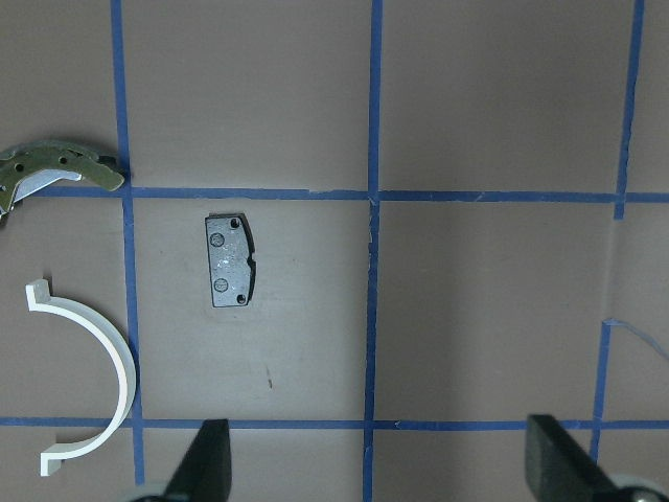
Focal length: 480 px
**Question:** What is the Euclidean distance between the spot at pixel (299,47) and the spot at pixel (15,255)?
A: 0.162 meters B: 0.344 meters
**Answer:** B

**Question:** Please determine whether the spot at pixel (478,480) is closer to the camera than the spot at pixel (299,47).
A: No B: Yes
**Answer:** A

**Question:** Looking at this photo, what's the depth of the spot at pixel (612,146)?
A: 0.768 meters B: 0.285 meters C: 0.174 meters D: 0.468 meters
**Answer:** D

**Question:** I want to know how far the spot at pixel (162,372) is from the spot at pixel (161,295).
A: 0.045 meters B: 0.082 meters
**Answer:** B

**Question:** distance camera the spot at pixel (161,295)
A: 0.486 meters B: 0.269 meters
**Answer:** A

